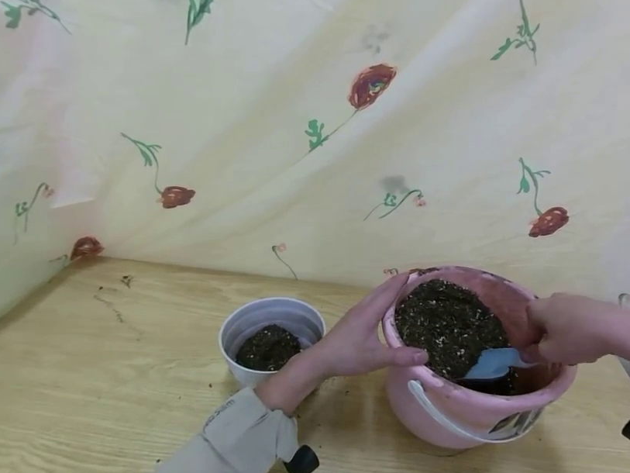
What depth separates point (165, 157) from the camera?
24.19 inches

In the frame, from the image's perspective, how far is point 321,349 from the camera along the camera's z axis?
38.2cm

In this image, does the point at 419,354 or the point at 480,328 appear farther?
the point at 480,328

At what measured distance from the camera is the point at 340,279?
2.404 feet

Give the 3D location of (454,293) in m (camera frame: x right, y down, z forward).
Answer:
(0.189, 0.086, 0.476)

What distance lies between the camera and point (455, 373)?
16.46 inches

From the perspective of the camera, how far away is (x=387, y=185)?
1.860ft

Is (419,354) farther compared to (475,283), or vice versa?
(475,283)

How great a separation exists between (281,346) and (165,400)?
6.48 inches

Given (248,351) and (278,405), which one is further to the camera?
(248,351)

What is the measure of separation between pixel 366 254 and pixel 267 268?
0.20 m

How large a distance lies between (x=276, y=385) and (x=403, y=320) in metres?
0.17

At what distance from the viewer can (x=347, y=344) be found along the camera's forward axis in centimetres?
37.4

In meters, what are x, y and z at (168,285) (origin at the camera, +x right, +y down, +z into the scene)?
(-0.263, 0.101, 0.720)

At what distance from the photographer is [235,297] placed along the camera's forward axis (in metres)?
0.69

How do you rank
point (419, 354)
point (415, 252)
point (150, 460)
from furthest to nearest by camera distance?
point (415, 252), point (150, 460), point (419, 354)

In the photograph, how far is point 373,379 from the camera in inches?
20.90

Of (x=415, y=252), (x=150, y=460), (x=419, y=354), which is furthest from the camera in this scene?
(x=415, y=252)

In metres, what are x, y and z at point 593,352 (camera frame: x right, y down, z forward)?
(0.225, 0.104, 0.267)

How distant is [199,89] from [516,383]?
61.8 cm

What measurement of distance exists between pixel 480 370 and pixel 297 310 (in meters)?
0.26

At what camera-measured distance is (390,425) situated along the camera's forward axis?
47.4 cm

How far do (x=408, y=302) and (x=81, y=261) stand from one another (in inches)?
25.24
